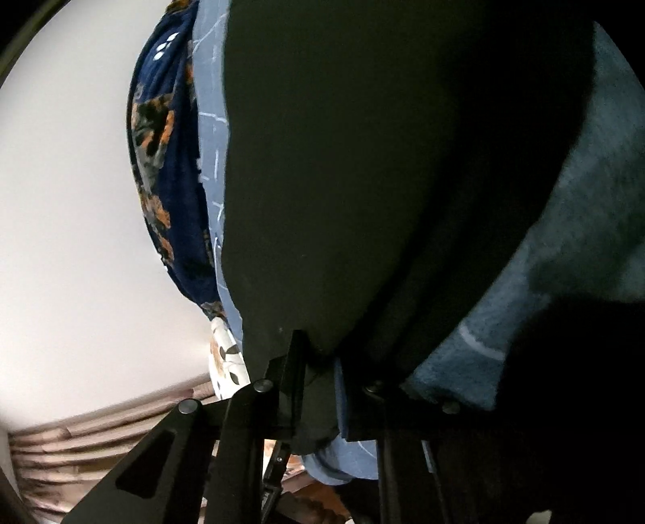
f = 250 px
1. How far is the surface at <205, 294> from where the picture was taken? No need to be exact.
579 mm
2. Where along the depth axis is the surface at <128, 367>, counting from the camera? No need to be exact.
787 mm
3. The surface at <193, 333> or the surface at <352, 416>: which one is nearer the camera?
the surface at <352, 416>
4. I'd like the distance from the camera to the surface at <148, 176>. No need to be exact.
360 mm
5. Check: the surface at <281, 96> nearer than 40 mm to camera?
no
6. Does the gap between the lens and the surface at <108, 281> exceed 230 mm?
yes
7. The surface at <128, 367> to the surface at <281, 96>, how far? No need to be exact.
1193 mm
